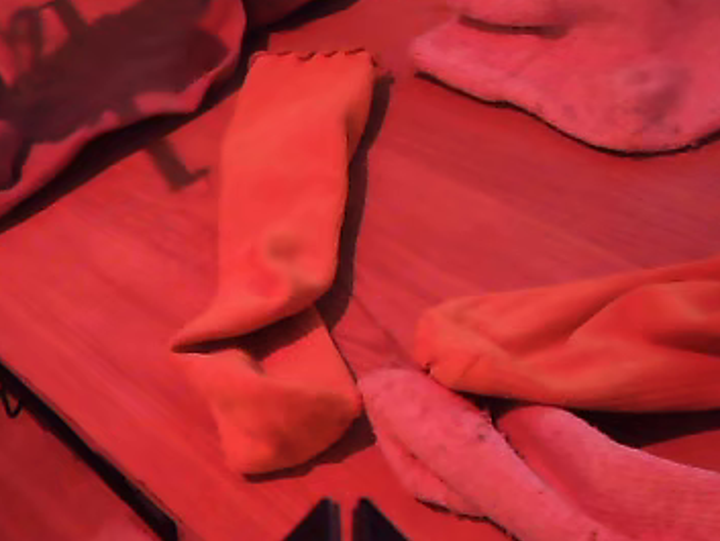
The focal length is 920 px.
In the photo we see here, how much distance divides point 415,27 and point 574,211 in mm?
146

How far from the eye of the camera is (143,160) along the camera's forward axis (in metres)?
0.445

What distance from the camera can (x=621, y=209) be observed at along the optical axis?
14.13 inches

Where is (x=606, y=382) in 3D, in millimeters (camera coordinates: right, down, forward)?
(74, 34, 278)

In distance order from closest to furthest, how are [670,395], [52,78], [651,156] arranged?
[670,395], [651,156], [52,78]

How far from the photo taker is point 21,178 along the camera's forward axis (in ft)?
1.447

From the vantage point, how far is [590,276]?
1.119 ft

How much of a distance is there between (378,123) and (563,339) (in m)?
0.154

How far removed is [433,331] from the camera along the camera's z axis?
0.295 m

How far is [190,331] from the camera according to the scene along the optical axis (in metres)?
0.319

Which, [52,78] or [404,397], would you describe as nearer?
[404,397]

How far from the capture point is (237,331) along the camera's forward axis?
327 millimetres

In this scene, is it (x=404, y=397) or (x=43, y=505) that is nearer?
(x=404, y=397)

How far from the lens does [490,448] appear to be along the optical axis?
0.257 metres

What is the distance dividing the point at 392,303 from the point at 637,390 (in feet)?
0.349

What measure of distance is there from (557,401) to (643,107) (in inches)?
5.98

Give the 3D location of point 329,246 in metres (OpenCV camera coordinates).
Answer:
(-0.012, -0.010, 0.362)

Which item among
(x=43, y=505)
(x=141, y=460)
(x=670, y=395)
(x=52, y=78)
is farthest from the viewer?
(x=43, y=505)

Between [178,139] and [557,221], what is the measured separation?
191 millimetres

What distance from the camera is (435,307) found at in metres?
0.349

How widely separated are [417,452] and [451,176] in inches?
5.82

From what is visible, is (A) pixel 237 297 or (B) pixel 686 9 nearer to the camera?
(A) pixel 237 297

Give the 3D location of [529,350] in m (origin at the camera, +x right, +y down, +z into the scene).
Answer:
(0.056, 0.026, 0.306)
